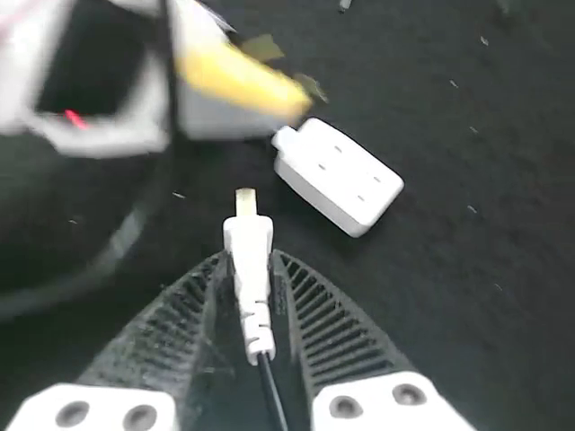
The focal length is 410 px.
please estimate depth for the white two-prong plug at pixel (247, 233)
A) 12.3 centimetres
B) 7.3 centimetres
A

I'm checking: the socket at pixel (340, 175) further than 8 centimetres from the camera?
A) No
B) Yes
B

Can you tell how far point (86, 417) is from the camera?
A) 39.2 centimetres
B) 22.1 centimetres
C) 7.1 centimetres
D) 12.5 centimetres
C

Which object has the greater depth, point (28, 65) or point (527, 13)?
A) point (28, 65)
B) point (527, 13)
B

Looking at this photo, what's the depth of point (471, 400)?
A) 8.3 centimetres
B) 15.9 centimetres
B

